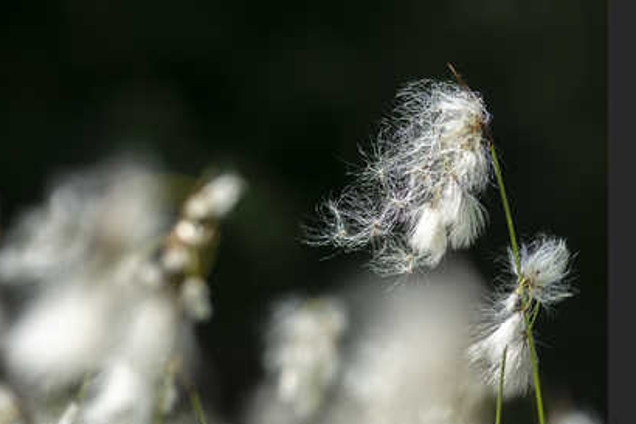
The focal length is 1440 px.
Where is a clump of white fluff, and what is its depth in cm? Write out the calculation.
Location: (416, 182)
Edge pixels: (371, 264), (473, 92)
Apparent span = sqrt((473 - 371)^2 + (264 - 92)^2) = 200 px
Physical span ≈ 4.5 cm
Depth = focal length * physical span / apparent span = 1440 * 4.5 / 200 = 32.4 cm
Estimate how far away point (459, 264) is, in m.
0.411
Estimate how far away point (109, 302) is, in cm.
39.8
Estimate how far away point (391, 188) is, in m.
0.329
